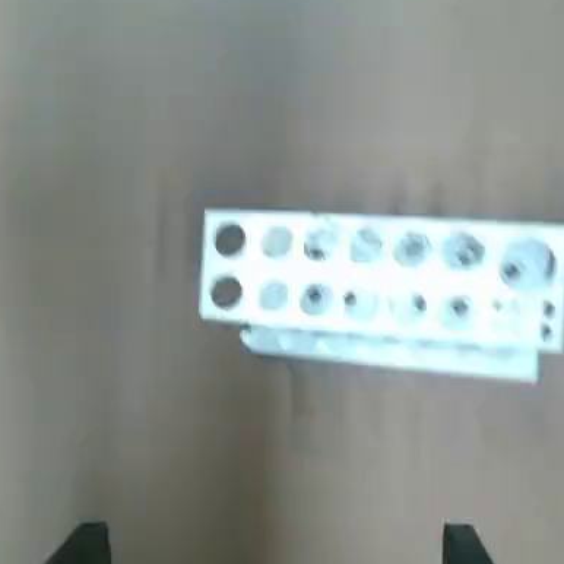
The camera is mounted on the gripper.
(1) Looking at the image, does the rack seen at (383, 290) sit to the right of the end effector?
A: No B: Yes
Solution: B
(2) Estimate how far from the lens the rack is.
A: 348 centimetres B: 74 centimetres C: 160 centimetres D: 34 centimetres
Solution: D
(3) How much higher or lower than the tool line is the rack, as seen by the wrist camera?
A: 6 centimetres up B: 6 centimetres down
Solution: A
